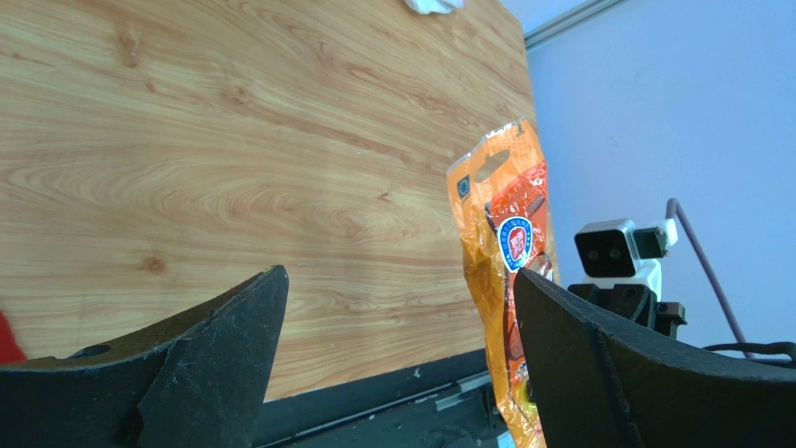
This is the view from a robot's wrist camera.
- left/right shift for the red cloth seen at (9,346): 0.216 meters left
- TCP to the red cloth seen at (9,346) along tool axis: 0.008 meters
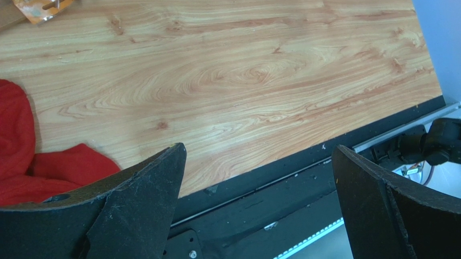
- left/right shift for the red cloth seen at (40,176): 0.276 meters left
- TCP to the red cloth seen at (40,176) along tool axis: 0.066 meters
